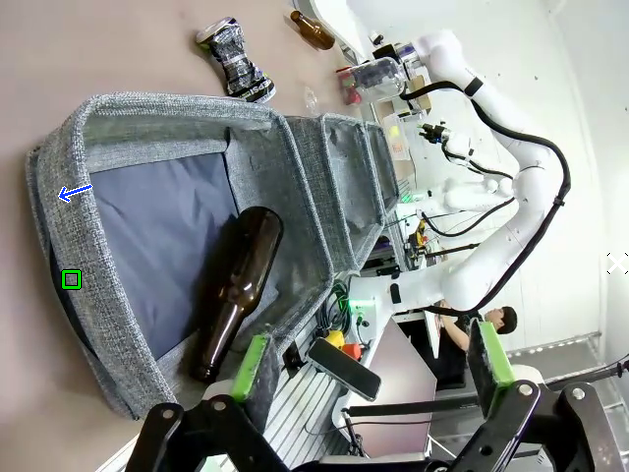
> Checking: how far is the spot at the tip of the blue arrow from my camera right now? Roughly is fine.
6 inches
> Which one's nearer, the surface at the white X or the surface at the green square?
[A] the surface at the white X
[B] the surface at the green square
B
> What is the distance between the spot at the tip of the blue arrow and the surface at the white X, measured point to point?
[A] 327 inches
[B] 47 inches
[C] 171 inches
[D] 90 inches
C
